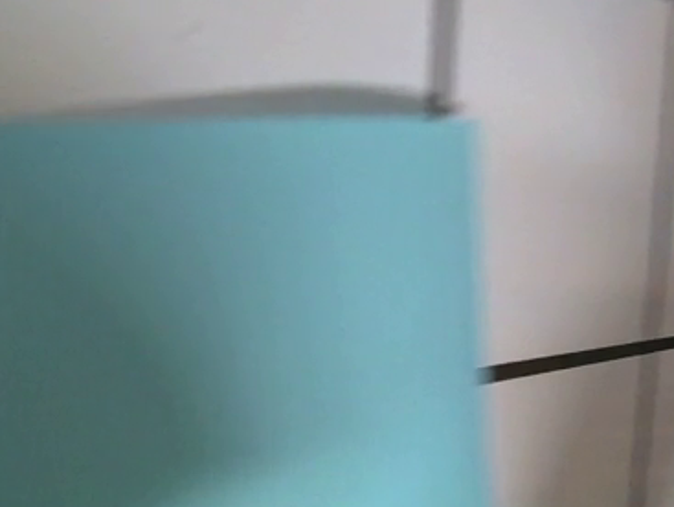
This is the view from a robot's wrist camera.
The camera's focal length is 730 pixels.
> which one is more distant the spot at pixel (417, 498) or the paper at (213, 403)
the spot at pixel (417, 498)
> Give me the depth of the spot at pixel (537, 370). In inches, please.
approx. 6.7 in
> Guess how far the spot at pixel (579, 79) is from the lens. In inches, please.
approx. 6.9 in
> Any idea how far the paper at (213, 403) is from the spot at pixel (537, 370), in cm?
approx. 8.9 cm
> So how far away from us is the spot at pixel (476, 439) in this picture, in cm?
approx. 15.7 cm
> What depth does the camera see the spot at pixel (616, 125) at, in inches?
approx. 7.4 in
